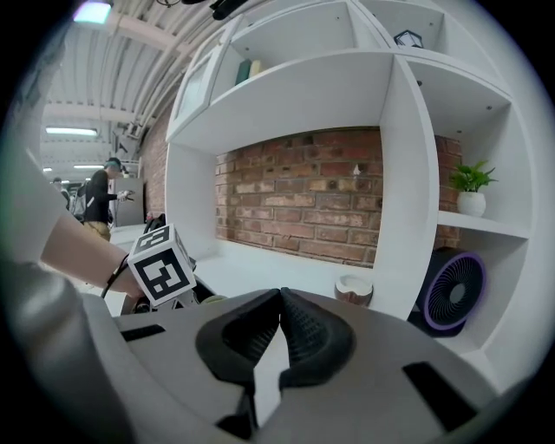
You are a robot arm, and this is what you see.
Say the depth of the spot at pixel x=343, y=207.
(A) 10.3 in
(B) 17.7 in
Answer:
(B) 17.7 in
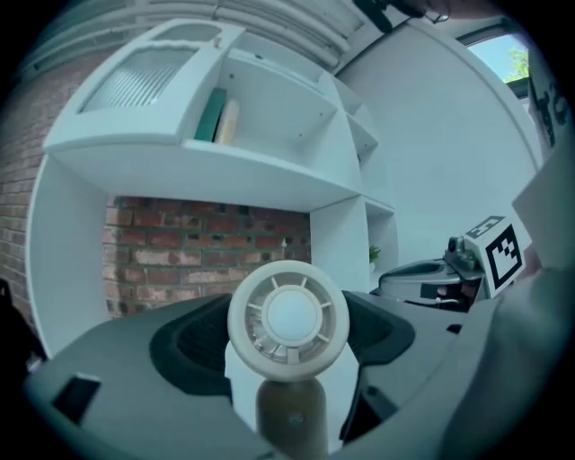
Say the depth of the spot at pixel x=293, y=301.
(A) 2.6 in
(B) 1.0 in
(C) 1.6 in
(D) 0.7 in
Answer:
(A) 2.6 in
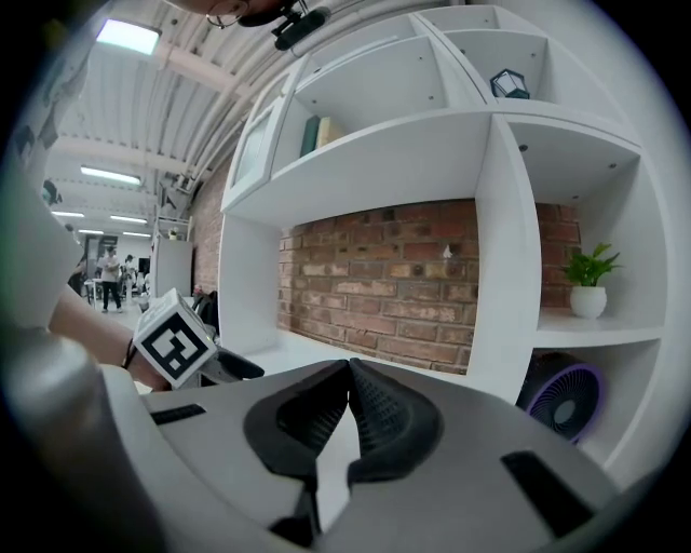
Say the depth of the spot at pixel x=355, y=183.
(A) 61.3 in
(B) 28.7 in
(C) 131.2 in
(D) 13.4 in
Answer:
(D) 13.4 in
